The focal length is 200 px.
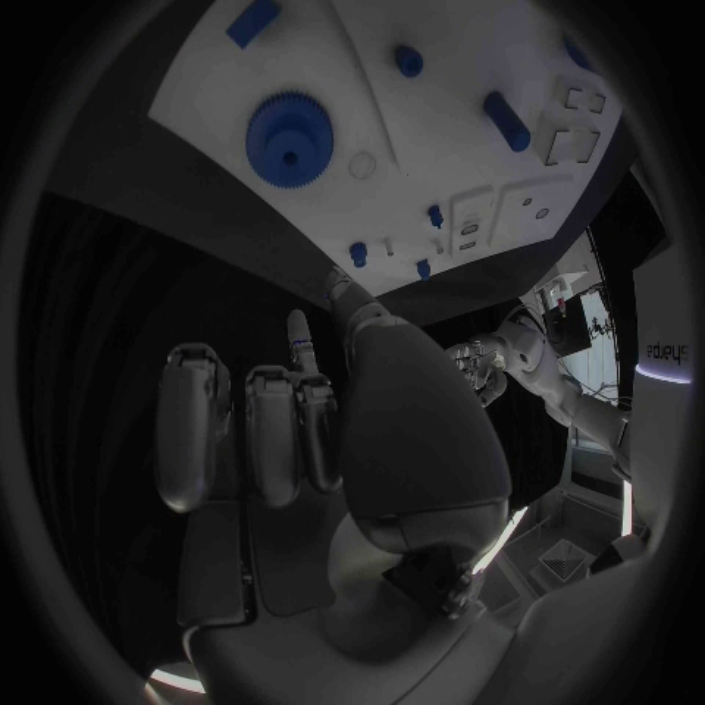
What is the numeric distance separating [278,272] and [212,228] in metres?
0.107

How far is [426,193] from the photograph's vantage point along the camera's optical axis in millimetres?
167

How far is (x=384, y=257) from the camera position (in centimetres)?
26.8

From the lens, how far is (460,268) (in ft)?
1.072

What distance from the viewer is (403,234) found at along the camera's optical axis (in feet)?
0.740

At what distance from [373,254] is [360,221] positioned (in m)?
0.066

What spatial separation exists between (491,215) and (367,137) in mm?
184

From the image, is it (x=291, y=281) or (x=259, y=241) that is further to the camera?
(x=291, y=281)

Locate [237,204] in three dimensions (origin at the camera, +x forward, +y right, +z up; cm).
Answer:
(14.6, -10.2, 10.9)

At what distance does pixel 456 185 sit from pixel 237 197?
0.696ft

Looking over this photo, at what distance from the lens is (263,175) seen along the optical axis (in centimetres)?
11.3

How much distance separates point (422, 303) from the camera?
1.560ft

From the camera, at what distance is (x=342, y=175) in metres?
0.142

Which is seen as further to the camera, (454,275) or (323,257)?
(454,275)

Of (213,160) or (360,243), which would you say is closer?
(213,160)

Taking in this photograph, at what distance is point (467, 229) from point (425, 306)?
0.296 m

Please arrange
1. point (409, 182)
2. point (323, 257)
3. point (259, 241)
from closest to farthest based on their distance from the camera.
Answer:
1. point (409, 182)
2. point (259, 241)
3. point (323, 257)

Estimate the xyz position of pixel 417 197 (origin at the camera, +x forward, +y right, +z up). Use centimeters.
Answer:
(17.2, 7.2, 12.8)

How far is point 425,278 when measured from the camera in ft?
0.944

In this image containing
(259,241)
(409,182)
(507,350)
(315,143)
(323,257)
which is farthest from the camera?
(507,350)

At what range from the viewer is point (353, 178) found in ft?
0.479

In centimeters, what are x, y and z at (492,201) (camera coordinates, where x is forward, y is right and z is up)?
(17.1, 17.3, 14.4)

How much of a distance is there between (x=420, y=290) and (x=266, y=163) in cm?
36.3
